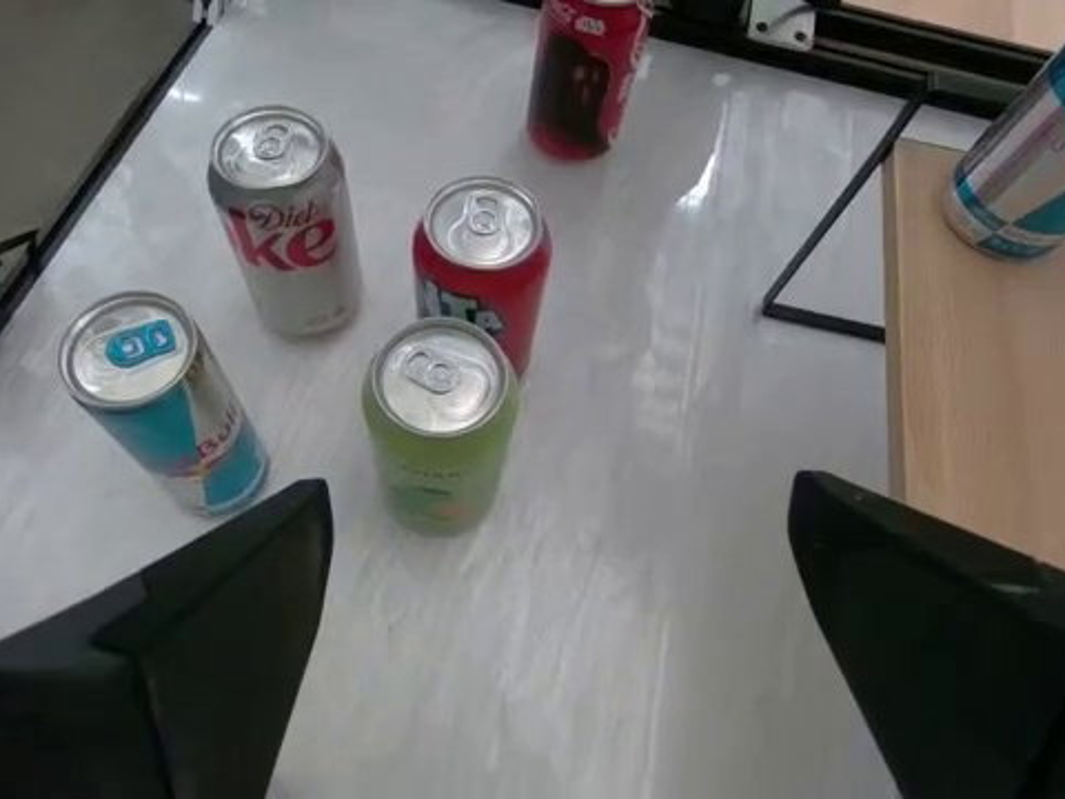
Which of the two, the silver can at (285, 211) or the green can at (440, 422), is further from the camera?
silver can

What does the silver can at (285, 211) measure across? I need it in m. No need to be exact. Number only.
0.06

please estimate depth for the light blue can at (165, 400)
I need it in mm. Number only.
271

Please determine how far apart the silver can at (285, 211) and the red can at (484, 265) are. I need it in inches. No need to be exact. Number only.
4

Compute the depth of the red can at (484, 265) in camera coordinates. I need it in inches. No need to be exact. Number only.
12

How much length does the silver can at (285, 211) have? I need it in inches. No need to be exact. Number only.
5

